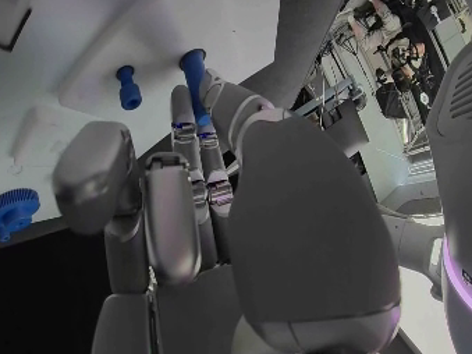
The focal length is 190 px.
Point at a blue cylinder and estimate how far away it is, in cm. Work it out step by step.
Location: (130, 96)
Endpoints: (125, 65), (132, 109)
Size in the image = sqrt((132 - 125)^2 + (109 - 65)^2) = 45 px
Actual size ≈ 2.4 cm
Depth = focal length * actual size / size in the image = 190 * 2.4 / 45 = 10.1 cm
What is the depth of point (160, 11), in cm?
8.7
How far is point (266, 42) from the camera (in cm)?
19.2
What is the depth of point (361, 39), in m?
2.267
